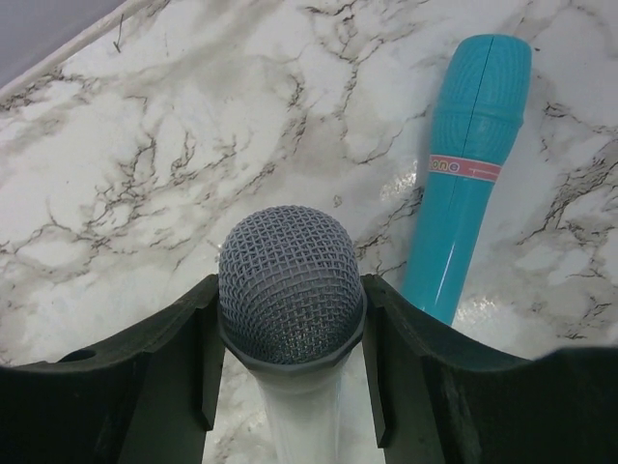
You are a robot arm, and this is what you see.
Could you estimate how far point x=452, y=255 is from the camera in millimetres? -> It's about 205 millimetres away.
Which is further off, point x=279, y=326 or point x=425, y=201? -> Point x=425, y=201 is the farther one.
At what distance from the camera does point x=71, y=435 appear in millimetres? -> About 55 millimetres.
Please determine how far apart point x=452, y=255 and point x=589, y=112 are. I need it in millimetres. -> 119 millimetres
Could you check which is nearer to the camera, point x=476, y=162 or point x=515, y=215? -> Point x=476, y=162 is closest.
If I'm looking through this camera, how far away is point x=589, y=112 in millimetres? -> 217 millimetres, roughly.
